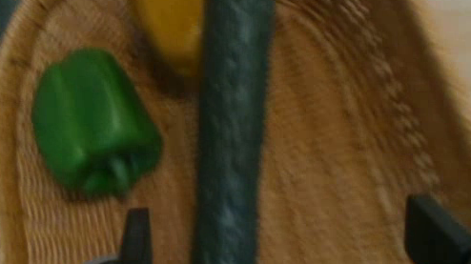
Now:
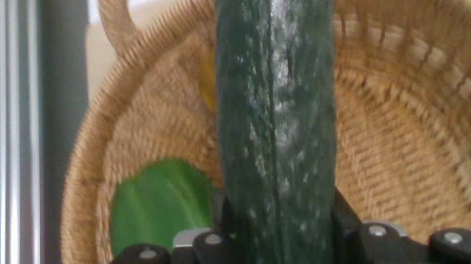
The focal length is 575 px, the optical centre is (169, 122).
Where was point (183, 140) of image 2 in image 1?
[109, 46]
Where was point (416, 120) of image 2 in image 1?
[310, 44]
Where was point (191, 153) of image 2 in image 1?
[115, 56]
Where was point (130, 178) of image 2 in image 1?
[56, 66]
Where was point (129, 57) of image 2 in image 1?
out of view
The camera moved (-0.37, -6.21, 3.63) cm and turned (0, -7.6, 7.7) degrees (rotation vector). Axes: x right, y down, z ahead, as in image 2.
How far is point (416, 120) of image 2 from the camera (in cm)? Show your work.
In image 1: (310, 44)
Lens distortion: small
Corrected for the turn = (310, 44) rotated by (0, 7.6, -7.7) degrees = (381, 17)
Shift in y = 17 − 120 = -103 px
Pixels from centre = 17 − 122 = -105 px
Depth = (focal length × move down − pixels from centre × move ahead) / shift = (575 × (-6.21) − (-105) × 3.63) / (-103) = (-3570.75 − (-381.15)) / (-103) = -3189.6 / (-103) = 31.0 cm
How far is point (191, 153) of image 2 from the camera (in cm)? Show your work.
In image 1: (115, 56)
Lens distortion: small
Corrected for the turn = (115, 56) rotated by (0, 7.6, -7.7) degrees = (183, 59)
Shift in y = 59 − 153 = -94 px
Pixels from centre = 59 − 122 = -63 px
Depth = (focal length × move down − pixels from centre × move ahead) / shift = (575 × (-6.21) − (-63) × 3.63) / (-94) = (-3570.75 − (-228.69)) / (-94) = -3342.06 / (-94) = 35.6 cm
